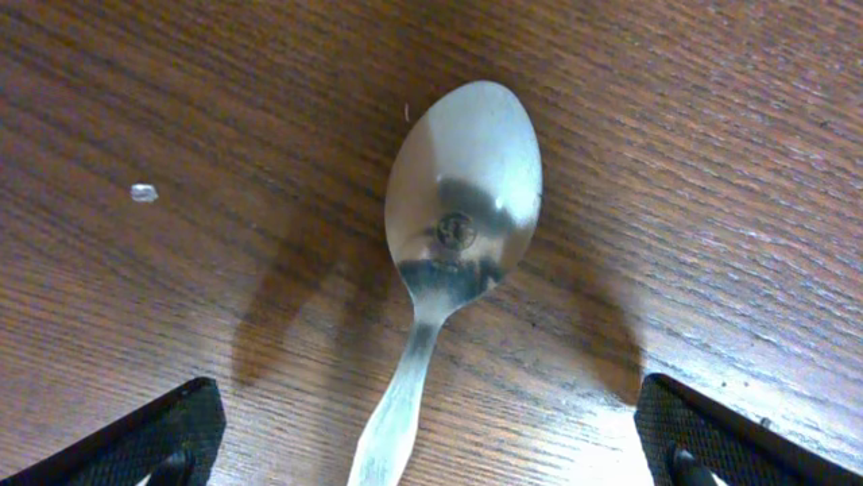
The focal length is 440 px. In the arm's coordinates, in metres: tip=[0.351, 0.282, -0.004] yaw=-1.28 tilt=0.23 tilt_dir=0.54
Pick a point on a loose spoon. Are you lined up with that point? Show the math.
Loose spoon: pixel (464, 203)
Spot straight below the gripper: (430, 384)
Offset right in the picture ~ 0.006 m
Offset up in the picture ~ 0.044 m
Picture right, in the arm's axes = (cos(yaw), sin(yaw)) = (cos(-1.28), sin(-1.28)) = (0.287, -0.958)
Picture up, in the arm's axes = (-sin(yaw), cos(yaw)) = (0.958, 0.287)
Move = offset right * picture right + offset up * picture up = 0.006 * (0.287, -0.958) + 0.044 * (0.958, 0.287) = (0.044, 0.007) m
New position = tip + move = (0.351, 0.282) + (0.044, 0.007) = (0.395, 0.289) m
Distance to move = sqrt(0.044**2 + 0.007**2) = 0.045 m
Lined up (within 0.02 m)? 0.045 >= 0.02, so no
